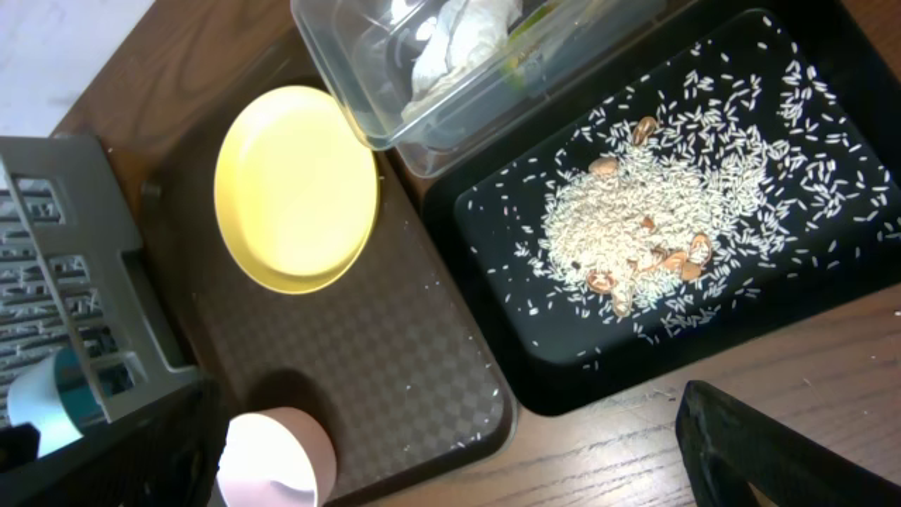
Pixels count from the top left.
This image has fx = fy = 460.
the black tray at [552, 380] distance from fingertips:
10.8 inches
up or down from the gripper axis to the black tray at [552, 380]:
down
